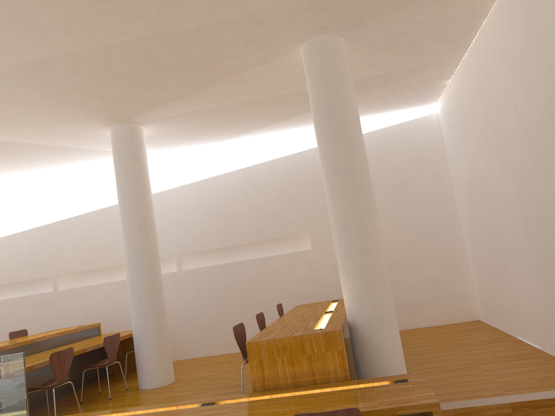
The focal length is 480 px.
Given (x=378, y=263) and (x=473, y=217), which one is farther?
(x=473, y=217)

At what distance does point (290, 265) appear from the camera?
743 centimetres

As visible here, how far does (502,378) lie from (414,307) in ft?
10.6

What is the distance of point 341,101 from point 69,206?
19.2 ft

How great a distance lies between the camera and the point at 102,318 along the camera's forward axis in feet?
25.8

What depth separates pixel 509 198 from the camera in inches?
187

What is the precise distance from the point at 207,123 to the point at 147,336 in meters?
2.85

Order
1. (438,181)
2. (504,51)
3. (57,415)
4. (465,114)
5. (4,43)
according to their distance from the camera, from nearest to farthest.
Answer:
(4,43)
(504,51)
(57,415)
(465,114)
(438,181)

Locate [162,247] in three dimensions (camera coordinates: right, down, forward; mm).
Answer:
(-1871, 647, 7808)

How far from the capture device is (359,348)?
4.08 m

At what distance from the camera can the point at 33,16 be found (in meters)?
3.58

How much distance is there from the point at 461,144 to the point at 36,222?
23.0 ft

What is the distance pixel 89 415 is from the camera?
3.77 metres

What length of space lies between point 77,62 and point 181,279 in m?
4.14

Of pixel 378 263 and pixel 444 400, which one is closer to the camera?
pixel 444 400

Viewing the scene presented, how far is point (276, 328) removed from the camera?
436 centimetres

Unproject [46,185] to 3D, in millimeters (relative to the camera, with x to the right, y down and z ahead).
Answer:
(-4039, -394, 8417)

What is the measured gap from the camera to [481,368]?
4233 millimetres

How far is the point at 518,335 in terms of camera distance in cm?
525

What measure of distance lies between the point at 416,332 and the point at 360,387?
3554 millimetres

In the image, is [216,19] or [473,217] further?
[473,217]

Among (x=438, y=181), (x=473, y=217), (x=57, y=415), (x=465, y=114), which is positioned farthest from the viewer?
(x=438, y=181)

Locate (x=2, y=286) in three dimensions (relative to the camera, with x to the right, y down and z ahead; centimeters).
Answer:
(-483, 139, 846)
